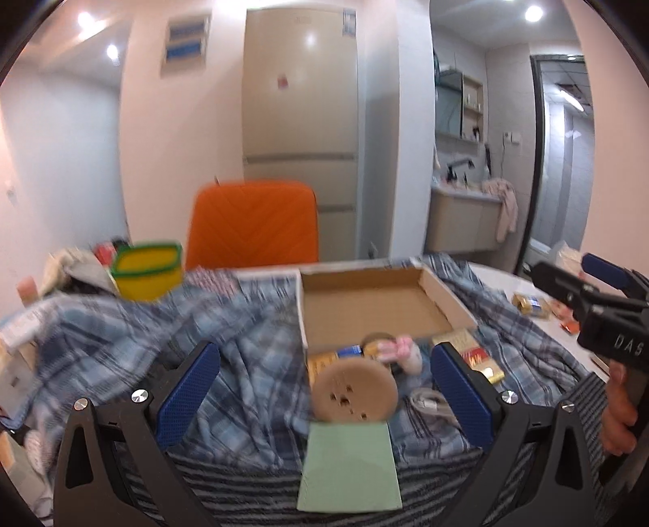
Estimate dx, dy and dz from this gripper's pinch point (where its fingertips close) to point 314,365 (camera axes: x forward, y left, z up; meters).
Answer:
(0.131, 0.009, -0.069)

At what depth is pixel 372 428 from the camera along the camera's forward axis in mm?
187

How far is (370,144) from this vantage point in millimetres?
1436

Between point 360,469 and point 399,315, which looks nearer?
point 360,469

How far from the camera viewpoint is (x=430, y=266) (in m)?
0.550

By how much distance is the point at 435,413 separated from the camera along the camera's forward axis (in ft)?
0.670

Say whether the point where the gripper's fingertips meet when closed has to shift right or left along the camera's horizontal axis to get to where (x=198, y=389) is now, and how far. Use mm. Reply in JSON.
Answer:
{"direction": "left", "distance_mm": 50}

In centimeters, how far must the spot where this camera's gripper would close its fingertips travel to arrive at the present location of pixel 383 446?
12.7

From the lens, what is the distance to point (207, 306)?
1.112 ft

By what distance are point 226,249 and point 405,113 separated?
3.701ft

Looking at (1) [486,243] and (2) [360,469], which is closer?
(2) [360,469]

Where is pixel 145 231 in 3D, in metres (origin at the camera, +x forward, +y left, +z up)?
(1.397, 1.229, 0.269)

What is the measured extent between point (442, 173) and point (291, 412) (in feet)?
6.548

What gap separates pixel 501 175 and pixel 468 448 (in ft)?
7.314

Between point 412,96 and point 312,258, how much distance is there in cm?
113.4

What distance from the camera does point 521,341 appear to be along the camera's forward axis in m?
0.283

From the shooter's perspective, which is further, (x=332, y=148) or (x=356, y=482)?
(x=332, y=148)

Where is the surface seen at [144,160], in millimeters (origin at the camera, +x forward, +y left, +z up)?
(1193, 1157, 712)

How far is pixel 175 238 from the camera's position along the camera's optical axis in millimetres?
1478

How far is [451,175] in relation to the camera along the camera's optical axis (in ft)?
5.464

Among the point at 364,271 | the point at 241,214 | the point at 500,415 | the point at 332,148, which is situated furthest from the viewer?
the point at 332,148

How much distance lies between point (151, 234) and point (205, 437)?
5.567 feet

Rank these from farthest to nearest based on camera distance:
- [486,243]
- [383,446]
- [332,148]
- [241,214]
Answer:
[486,243]
[332,148]
[241,214]
[383,446]

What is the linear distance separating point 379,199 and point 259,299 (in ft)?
4.038

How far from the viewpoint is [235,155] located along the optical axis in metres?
1.356

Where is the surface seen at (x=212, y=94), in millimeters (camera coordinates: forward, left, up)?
(1137, 678, 1083)

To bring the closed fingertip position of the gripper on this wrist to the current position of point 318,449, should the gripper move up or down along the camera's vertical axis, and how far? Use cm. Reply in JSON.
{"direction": "down", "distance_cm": 11.2}
